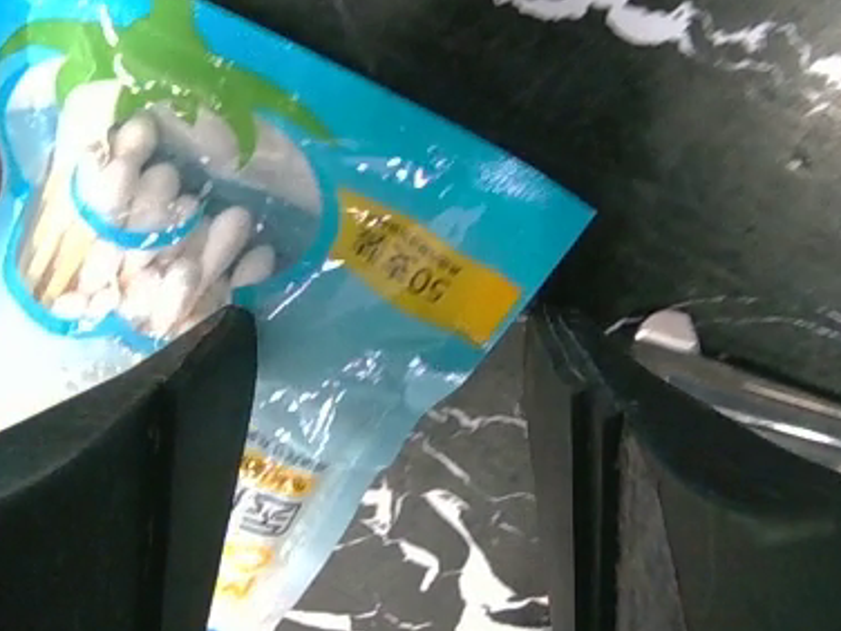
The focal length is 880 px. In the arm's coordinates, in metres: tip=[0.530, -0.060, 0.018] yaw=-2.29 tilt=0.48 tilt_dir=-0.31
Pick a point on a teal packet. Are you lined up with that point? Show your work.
Teal packet: pixel (195, 164)
Going straight down, the gripper lands at: (390, 322)
Offset right in the image ≈ -0.028 m
Offset up in the image ≈ 0.030 m
Image right, in the arm's axes = (cos(yaw), sin(yaw)) = (cos(-2.29), sin(-2.29)) = (-0.659, -0.752)
Image up, in the arm's axes = (-sin(yaw), cos(yaw)) = (0.752, -0.659)
Move = offset right * image right + offset up * image up = -0.028 * (-0.659, -0.752) + 0.030 * (0.752, -0.659) = (0.041, 0.001) m
Target = tip + move = (0.530, -0.060) + (0.041, 0.001) = (0.571, -0.059) m
Length of the move = sqrt(0.041^2 + 0.001^2) = 0.041 m
Lined up (within 0.02 m)? 0.041 >= 0.02, so no
